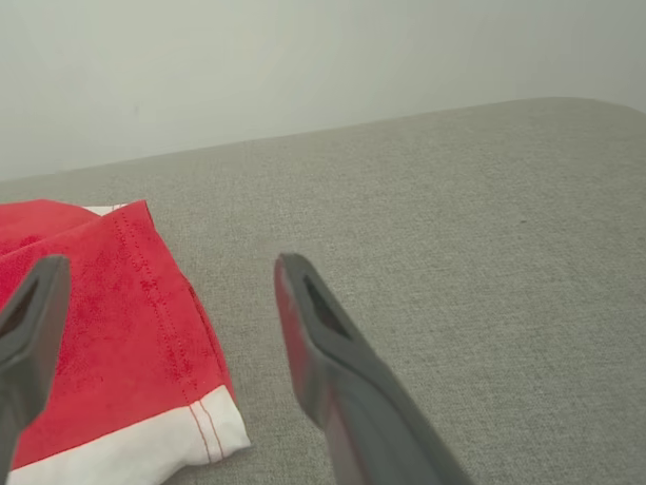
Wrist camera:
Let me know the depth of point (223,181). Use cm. approx. 37.6 centimetres
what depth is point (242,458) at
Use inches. approx. 7.8 inches
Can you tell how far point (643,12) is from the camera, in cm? approx. 60.5 centimetres
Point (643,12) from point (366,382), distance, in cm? approx. 66.0 centimetres
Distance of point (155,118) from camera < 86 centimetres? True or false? true
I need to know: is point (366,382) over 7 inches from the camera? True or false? false
